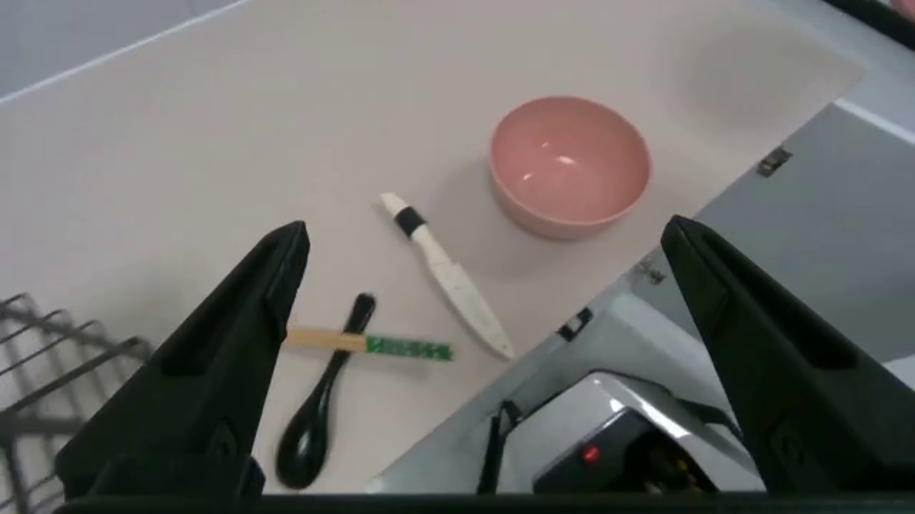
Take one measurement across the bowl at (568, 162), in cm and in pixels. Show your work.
Physical span ≈ 14.2 cm
Edges: (528, 101), (607, 220)
Span in the image = √((607 - 528)² + (220 - 101)²) = 143 px
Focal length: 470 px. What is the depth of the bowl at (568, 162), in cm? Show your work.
Depth = focal length × physical span / span in the image = 470 × 14.2 / 143 = 46.7 cm
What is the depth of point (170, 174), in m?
0.509
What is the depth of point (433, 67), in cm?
58.5
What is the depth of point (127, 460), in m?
0.063
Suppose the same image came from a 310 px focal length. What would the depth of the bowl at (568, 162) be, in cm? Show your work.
Depth = focal length × physical span / span in the image = 310 × 14.2 / 143 = 30.8 cm
